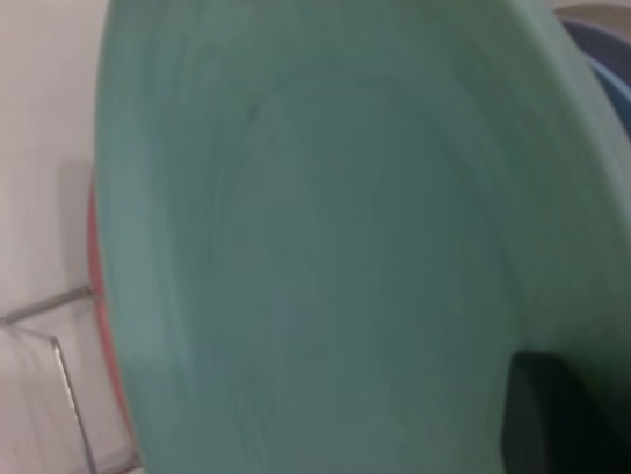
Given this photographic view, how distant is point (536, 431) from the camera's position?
0.103 meters

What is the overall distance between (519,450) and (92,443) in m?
0.264

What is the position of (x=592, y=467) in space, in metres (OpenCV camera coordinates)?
(0.035, 0.029, 0.091)

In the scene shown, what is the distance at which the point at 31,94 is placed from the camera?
1.134 feet

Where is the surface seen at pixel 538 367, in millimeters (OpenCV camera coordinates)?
(37, 21, 118)

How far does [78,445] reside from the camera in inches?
12.97

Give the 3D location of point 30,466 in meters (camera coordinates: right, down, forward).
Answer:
(-0.128, 0.103, 0.318)

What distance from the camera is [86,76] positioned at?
1.182 feet

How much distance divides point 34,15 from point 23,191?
91mm

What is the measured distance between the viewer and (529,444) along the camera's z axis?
0.353ft

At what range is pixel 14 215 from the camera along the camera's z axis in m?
0.332

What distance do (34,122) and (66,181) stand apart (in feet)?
0.107

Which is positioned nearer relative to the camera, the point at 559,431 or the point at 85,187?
the point at 559,431

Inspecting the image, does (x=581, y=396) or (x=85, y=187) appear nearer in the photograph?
(x=581, y=396)

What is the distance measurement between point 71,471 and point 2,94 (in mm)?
181

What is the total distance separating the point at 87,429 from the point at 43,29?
198 mm

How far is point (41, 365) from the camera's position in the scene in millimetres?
327

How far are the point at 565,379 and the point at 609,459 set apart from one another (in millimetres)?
22

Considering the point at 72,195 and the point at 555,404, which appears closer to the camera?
the point at 555,404

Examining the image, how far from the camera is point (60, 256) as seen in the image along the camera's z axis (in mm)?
339

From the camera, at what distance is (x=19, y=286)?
328 millimetres
